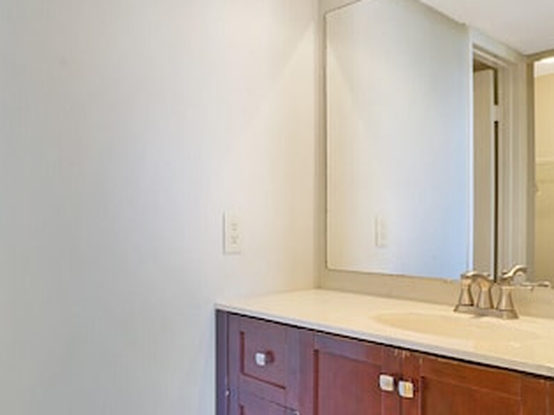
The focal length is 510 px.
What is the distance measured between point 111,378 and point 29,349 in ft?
0.88

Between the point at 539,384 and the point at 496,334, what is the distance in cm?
33

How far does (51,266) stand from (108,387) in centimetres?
40

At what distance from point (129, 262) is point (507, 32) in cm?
137

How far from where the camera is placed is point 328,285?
2059 millimetres

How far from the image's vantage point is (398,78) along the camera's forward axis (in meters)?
2.00

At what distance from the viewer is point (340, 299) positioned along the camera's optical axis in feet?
5.99

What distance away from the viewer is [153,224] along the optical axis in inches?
59.3

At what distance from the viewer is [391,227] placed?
6.41 ft

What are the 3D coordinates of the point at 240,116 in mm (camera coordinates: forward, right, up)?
(1774, -139, 312)

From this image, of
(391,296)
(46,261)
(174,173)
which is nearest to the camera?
(46,261)

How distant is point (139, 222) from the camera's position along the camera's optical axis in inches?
57.9

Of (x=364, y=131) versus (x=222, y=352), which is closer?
(x=222, y=352)

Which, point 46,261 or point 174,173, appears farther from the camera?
point 174,173

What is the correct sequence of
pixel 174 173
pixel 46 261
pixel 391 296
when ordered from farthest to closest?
pixel 391 296 → pixel 174 173 → pixel 46 261

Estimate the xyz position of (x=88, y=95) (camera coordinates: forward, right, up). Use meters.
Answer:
(1.36, -0.53, 0.31)

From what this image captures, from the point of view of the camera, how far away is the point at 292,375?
1.44 metres

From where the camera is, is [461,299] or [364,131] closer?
[461,299]

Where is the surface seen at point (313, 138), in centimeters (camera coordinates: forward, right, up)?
(207, 13, 27)

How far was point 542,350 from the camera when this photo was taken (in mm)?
1169

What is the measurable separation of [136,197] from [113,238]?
0.46ft

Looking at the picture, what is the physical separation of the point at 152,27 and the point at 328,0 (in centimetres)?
83

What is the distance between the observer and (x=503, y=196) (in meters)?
1.74
